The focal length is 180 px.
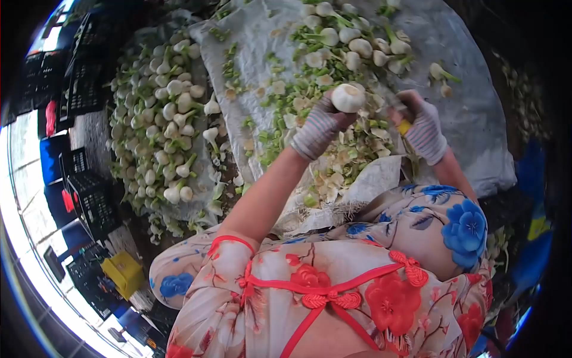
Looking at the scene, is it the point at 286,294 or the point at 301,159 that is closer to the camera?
the point at 286,294

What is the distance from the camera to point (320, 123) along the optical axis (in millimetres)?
256

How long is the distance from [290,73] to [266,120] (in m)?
0.155

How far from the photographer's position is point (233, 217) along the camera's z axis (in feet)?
0.944

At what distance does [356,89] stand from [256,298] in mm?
309

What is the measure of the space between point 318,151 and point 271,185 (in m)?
0.092

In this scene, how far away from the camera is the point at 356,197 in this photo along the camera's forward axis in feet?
1.257

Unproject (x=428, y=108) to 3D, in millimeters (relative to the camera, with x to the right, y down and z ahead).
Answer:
(205, -103, 171)

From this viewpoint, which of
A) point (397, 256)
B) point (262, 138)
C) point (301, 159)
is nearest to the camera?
point (397, 256)

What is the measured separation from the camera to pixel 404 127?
211 mm

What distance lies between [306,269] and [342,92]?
0.247 metres

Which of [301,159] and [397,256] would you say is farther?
[301,159]

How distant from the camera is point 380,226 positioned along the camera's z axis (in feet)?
0.813

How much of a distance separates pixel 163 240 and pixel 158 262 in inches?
27.50

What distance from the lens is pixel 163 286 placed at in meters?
0.243

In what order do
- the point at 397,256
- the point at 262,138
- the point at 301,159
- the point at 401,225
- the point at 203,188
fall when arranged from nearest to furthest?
the point at 397,256 → the point at 401,225 → the point at 301,159 → the point at 262,138 → the point at 203,188

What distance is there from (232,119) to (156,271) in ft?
1.474

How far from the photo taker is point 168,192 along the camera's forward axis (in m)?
0.585

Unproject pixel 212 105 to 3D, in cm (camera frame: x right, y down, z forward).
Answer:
(-20.3, -23.6, 49.7)

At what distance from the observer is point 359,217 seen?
0.412 meters

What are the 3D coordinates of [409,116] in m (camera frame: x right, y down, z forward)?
(0.186, -0.095, 0.199)

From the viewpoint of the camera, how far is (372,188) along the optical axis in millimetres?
415

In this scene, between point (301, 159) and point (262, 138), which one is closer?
point (301, 159)
